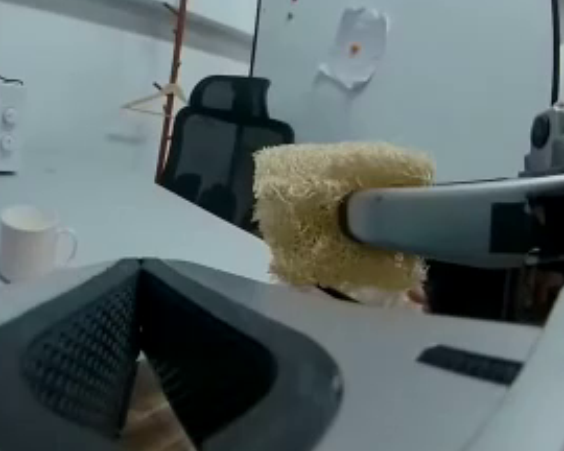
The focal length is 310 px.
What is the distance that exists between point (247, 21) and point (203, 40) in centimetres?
29.3

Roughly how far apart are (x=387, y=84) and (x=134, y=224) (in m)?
0.95

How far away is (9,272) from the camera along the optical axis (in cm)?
32.6

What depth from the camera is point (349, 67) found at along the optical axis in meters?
1.15

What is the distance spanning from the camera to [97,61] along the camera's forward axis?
107.4 centimetres

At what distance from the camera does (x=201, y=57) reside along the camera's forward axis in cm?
160.5

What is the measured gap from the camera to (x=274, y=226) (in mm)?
165

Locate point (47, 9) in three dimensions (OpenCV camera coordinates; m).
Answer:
(-0.863, -0.812, 0.780)

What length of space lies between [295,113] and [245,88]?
0.31 m

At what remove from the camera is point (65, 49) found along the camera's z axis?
3.038 feet

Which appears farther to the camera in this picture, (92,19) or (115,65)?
(115,65)

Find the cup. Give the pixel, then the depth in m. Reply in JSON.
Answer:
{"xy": [26, 245], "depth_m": 0.319}

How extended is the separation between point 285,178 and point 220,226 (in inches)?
24.22

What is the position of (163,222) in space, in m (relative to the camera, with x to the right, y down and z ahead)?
(-0.252, 0.002, 0.684)

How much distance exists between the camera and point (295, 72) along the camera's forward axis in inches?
50.15

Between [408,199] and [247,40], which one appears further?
[247,40]

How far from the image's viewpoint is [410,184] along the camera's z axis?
0.15 meters
